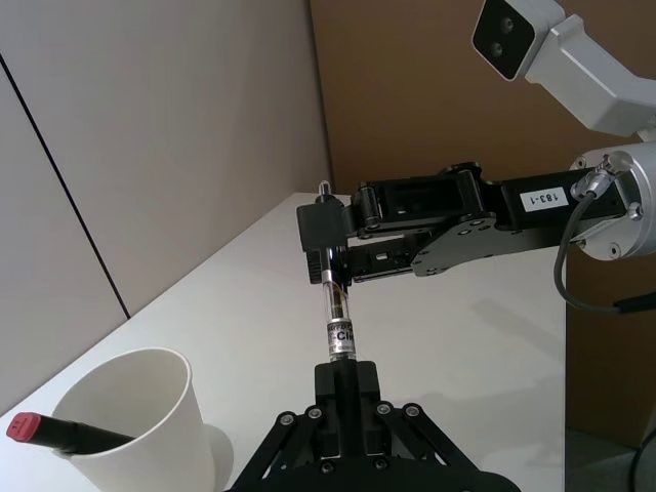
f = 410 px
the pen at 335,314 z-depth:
17.3 cm.
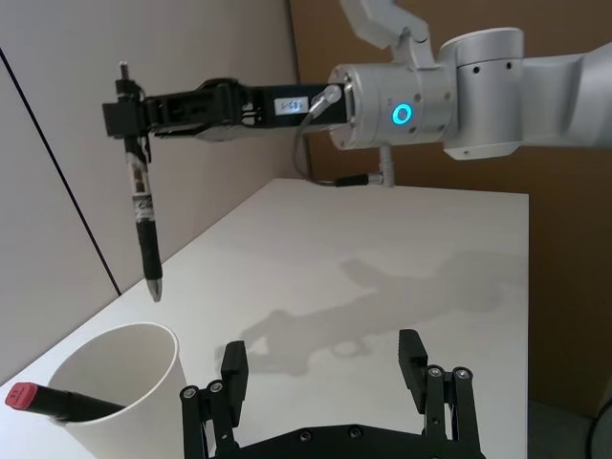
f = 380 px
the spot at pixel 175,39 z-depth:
57.1 cm.
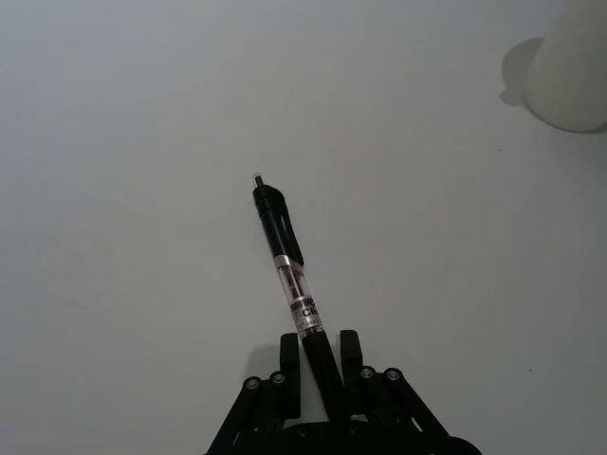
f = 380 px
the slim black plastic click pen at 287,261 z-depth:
19.9 cm.
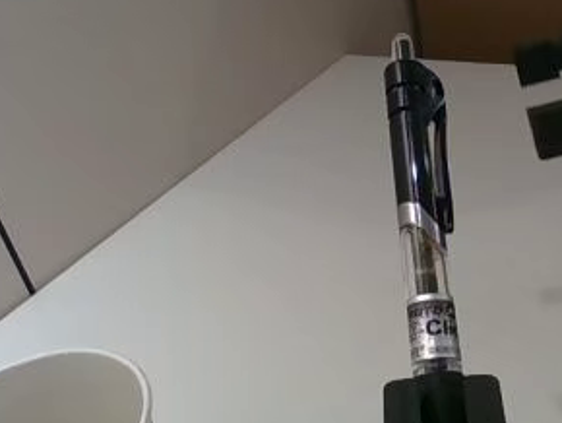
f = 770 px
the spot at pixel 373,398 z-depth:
41.5 cm.
